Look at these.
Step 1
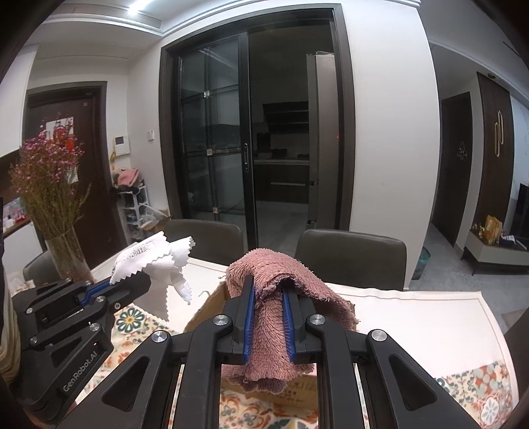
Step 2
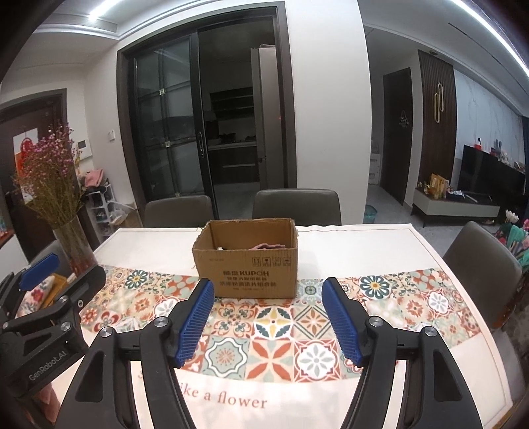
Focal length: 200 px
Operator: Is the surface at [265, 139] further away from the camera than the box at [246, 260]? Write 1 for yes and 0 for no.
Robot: 1
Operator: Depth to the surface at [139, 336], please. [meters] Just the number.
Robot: 0.07
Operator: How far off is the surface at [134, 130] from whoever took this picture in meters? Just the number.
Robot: 1.47
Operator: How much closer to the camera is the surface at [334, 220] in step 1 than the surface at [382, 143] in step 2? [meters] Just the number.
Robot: 1.56
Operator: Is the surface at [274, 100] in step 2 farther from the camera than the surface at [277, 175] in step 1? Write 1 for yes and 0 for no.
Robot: 0
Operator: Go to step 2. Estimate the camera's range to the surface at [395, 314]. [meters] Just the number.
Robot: 0.39
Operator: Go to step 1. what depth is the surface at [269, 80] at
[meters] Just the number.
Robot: 2.81
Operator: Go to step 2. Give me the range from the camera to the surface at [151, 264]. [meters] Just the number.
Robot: 0.63
